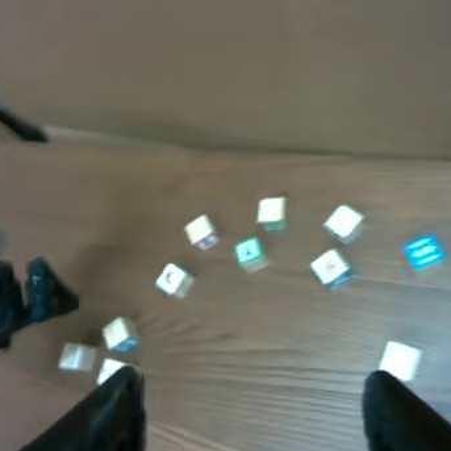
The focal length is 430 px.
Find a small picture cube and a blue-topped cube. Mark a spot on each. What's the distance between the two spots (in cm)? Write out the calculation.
Small picture cube: pixel (342, 224), depth ~ 49.0 cm
Blue-topped cube: pixel (424, 251), depth ~ 44.4 cm
Offset across the image ~ 8.3 cm
Depth offset = 49.0 - 44.4 = 4.6 cm
Straight-line distance = sqrt(offset across the image**2 + depth offset**2) = sqrt(8.3**2 + 4.6**2) = 9.5 cm
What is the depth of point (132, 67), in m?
0.537
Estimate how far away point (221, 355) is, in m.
0.511
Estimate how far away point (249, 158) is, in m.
0.614
